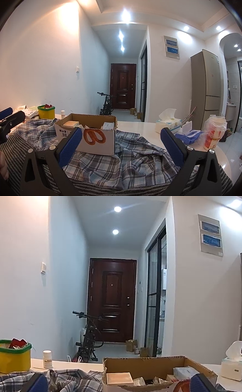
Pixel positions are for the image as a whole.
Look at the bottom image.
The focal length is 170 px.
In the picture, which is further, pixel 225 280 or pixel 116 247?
pixel 116 247

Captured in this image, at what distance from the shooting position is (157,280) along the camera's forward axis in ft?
9.186

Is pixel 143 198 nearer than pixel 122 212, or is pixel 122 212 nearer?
pixel 143 198

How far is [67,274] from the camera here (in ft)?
7.456

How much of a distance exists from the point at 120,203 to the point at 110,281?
93.50 inches

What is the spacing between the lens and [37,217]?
1140 mm

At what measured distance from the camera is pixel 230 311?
1730 millimetres

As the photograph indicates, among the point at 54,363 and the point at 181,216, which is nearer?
the point at 54,363

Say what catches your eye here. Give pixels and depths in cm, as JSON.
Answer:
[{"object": "dark red door", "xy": [112, 301], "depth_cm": 433.8}, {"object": "bicycle", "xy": [89, 339], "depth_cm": 247.3}]

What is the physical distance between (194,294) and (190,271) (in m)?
0.252

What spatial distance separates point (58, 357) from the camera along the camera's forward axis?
1809 millimetres

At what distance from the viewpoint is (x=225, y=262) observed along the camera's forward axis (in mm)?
1772

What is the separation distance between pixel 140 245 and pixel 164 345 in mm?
2785

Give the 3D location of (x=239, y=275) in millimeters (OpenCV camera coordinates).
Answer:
(1469, -306, 1776)

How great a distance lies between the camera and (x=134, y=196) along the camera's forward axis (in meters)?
2.008

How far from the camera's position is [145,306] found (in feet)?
11.451

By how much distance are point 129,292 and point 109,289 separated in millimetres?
507

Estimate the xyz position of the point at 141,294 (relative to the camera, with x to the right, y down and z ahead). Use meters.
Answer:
(0.461, 0.021, 3.818)
